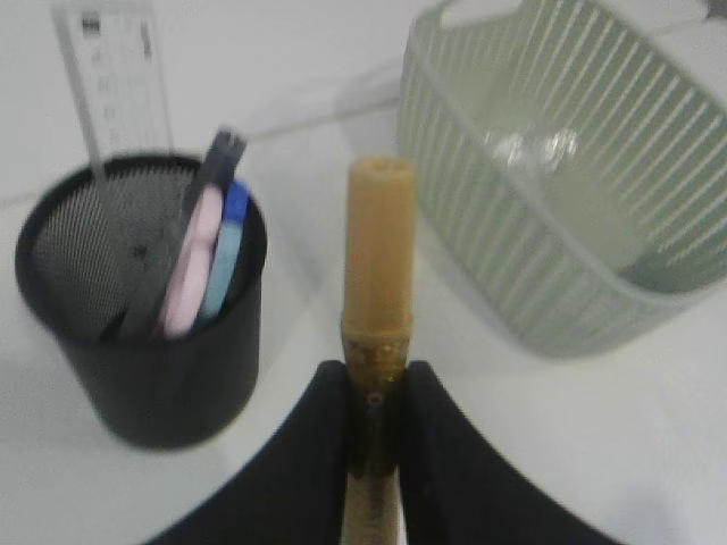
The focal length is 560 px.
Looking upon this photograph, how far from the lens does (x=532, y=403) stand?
0.967ft

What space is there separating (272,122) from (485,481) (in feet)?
1.102

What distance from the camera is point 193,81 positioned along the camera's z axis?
0.388 meters

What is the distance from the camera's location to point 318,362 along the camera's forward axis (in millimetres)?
289

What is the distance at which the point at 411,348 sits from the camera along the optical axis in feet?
0.991

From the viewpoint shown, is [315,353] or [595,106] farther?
[595,106]

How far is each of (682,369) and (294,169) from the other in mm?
258

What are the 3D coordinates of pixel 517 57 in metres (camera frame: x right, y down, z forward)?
(0.105, -0.135, 0.386)

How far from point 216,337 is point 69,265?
0.212 feet

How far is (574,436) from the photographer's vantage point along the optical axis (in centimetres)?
28.8

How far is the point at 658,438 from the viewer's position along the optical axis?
29.5cm

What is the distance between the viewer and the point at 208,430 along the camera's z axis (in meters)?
0.253

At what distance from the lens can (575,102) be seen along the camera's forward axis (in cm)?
38.9

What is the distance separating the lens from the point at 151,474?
247mm

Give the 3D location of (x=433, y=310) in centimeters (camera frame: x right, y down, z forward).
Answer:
(3.9, 3.2, 31.7)

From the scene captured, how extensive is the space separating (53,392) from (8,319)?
0.047m

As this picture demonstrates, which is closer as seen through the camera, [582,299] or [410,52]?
[582,299]

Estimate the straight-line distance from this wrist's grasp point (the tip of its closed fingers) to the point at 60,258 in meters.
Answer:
0.147

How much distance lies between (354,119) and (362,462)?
313 mm

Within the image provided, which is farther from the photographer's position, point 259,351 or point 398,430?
point 259,351

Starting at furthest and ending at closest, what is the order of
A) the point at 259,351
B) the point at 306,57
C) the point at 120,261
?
the point at 306,57
the point at 259,351
the point at 120,261

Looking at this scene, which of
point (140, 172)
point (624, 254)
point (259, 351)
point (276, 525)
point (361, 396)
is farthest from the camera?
point (624, 254)

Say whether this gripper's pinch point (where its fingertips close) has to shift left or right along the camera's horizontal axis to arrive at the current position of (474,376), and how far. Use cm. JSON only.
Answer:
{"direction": "right", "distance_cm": 5.6}

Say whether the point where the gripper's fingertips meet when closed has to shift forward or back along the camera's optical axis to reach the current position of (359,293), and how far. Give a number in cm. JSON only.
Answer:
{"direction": "back", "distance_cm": 1.9}

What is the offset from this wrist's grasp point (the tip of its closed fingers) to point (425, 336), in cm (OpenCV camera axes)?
(3.1, 1.4, 18.7)

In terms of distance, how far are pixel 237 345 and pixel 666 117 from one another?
0.953ft

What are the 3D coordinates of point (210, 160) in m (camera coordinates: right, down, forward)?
(-0.055, -0.033, 0.200)
